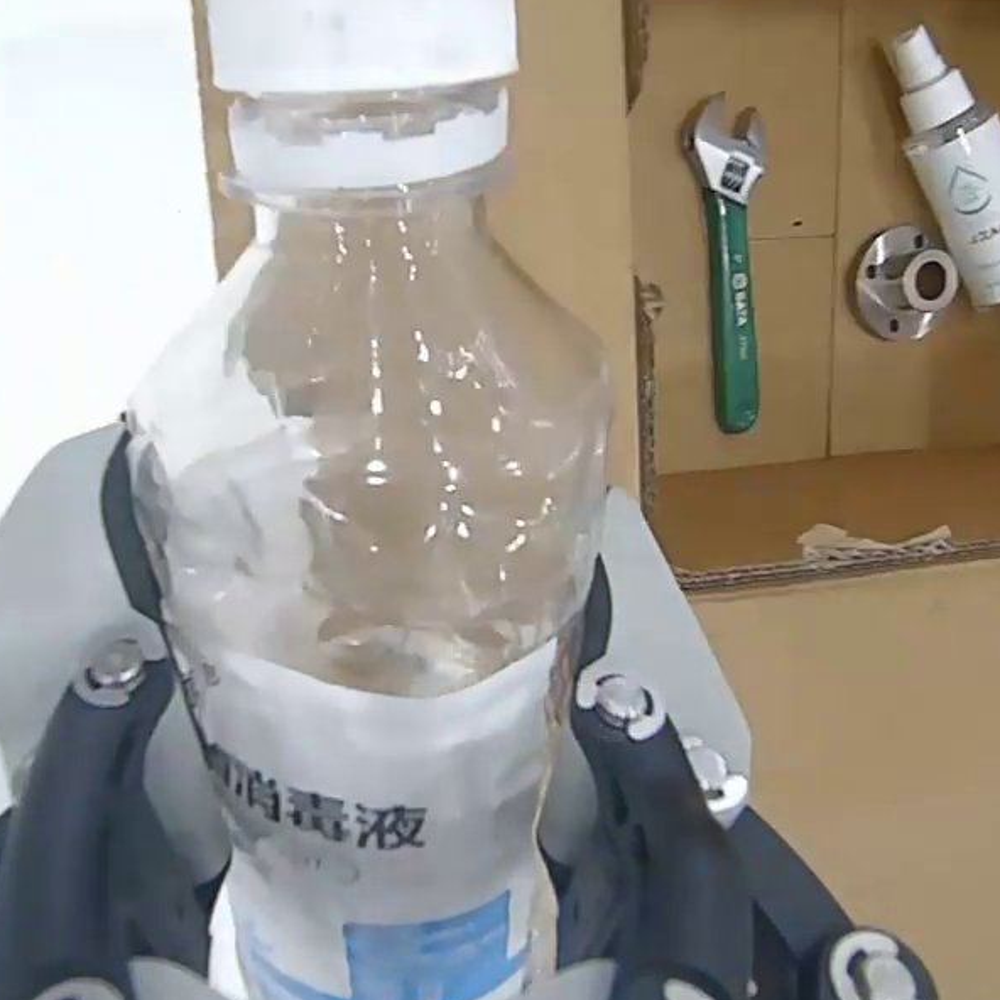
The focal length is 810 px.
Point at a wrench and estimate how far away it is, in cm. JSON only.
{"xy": [728, 159], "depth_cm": 36.4}
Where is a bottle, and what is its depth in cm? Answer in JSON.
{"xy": [961, 152], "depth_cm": 35.5}
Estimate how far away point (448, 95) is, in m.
0.085
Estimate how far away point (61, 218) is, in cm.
34.1
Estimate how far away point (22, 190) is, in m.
0.337
